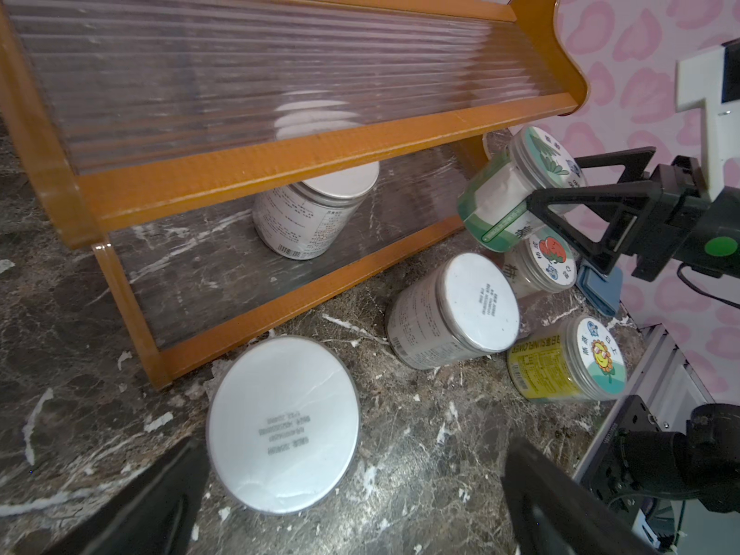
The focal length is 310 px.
Camera distance of the orange-framed shelf at pixel (x=304, y=153) (cm)? Somewhere near 16.0 centimeters.
From where this photo was taken, how far away is the green-leaf-lidded container at pixel (x=514, y=193) (cm)? I'd estimate 29.0 centimeters.
closest to cam between point (x=321, y=47) and point (x=234, y=352)? Point (x=321, y=47) is closer.
How far does the camera sit from the white-lidded container at pixel (x=461, y=313) (cm)? The camera is 25.5 centimeters from the white-lidded container at pixel (x=461, y=313).
